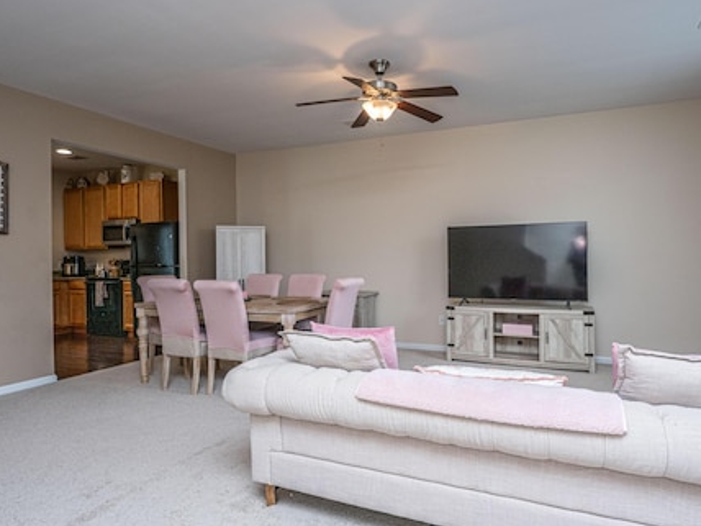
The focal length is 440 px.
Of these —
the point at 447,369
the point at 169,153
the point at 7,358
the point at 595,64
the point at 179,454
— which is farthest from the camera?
the point at 169,153

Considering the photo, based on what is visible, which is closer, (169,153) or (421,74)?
(421,74)

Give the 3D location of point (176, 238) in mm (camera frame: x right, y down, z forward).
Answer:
(-2148, -306, 5725)

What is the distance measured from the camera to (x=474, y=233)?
15.5 ft

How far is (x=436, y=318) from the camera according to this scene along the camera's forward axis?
5236 millimetres

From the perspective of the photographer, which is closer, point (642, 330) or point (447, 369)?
point (447, 369)

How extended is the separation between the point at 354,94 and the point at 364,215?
6.04ft

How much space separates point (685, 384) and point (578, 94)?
3373 millimetres

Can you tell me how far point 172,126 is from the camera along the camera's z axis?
515 centimetres

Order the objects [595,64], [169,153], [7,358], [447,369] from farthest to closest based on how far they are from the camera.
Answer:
[169,153], [7,358], [595,64], [447,369]

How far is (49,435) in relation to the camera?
300 cm

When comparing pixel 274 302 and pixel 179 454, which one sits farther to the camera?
pixel 274 302

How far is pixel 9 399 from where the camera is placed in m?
3.82

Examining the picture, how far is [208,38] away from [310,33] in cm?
69

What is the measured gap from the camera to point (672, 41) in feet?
9.54

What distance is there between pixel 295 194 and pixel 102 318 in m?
3.39

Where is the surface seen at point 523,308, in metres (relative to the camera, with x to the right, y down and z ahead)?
(1.76, 0.46, 4.33)

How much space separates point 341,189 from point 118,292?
3532 mm

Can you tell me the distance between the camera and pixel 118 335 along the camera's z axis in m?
6.62

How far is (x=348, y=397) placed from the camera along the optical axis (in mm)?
1723

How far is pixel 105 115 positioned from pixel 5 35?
1680mm

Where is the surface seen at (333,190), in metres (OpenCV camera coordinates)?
(-0.20, -0.95, 5.84)

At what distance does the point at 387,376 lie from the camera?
5.72 ft
